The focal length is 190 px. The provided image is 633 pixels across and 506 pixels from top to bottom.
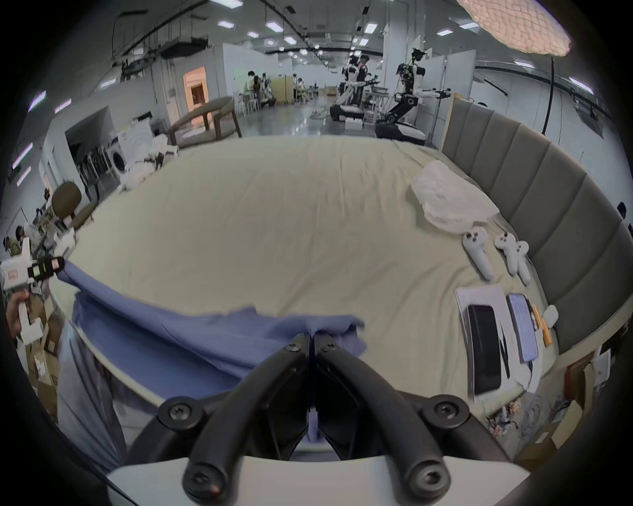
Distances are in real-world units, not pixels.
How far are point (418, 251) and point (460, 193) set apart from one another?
24.8 cm

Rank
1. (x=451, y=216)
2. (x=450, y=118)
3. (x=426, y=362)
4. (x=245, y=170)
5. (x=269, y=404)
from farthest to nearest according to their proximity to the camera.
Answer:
(x=450, y=118), (x=245, y=170), (x=451, y=216), (x=426, y=362), (x=269, y=404)

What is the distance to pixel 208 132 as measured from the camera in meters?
1.341

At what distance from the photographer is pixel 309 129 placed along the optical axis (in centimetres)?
285.1

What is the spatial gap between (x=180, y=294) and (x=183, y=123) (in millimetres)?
1868

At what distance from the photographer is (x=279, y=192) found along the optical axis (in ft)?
1.553

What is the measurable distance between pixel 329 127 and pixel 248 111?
3770mm

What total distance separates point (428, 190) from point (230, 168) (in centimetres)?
65.0

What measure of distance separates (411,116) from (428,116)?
70.4 centimetres

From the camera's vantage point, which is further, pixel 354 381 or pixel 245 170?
pixel 245 170

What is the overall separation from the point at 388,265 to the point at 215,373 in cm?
32.8

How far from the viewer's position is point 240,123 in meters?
3.778

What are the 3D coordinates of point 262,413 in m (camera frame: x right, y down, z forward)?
(-0.019, 0.056, 0.048)

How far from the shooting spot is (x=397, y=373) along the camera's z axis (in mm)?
209

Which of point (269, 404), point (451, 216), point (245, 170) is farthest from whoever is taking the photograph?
point (245, 170)

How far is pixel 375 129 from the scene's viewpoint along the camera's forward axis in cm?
214.1

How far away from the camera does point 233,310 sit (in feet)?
0.876

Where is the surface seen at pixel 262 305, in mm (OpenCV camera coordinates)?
(-84, 80, 276)

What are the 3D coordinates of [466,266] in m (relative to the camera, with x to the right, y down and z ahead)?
(0.325, 0.028, 0.322)

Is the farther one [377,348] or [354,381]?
[377,348]

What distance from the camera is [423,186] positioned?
1.389 ft

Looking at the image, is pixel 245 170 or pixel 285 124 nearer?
pixel 245 170

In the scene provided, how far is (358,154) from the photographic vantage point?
2.222ft
